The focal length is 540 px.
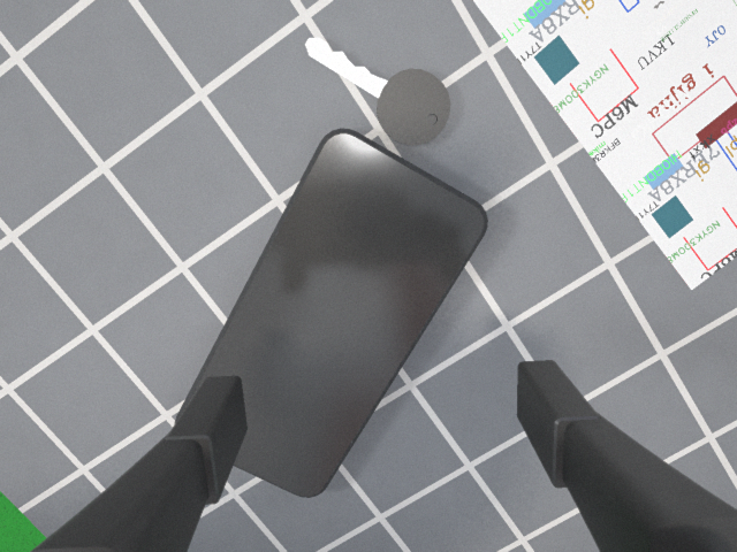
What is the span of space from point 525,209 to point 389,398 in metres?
0.097

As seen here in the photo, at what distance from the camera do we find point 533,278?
22.2 centimetres

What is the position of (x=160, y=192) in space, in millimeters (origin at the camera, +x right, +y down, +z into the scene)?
(-81, -33, 213)

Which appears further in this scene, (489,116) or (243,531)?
(243,531)

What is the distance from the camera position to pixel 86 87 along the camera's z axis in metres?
0.203

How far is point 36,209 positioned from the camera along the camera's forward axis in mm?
214

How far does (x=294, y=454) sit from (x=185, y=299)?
0.263ft

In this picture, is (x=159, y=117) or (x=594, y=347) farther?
(x=594, y=347)

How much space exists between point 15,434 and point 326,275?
15.7 cm

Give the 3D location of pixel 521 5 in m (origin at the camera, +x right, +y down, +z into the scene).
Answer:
(0.055, -0.097, 0.196)

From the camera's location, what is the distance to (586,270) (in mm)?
221

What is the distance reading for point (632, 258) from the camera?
22.0 centimetres

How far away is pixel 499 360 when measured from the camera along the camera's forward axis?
0.759ft

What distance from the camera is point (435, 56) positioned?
0.200 m

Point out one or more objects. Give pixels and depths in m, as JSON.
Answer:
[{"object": "phone", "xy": [339, 305], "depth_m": 0.216}, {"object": "key", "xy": [395, 96], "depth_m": 0.201}]

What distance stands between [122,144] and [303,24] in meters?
0.082

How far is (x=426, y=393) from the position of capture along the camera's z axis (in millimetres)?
235

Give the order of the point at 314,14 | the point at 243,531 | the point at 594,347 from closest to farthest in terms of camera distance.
the point at 314,14 → the point at 594,347 → the point at 243,531
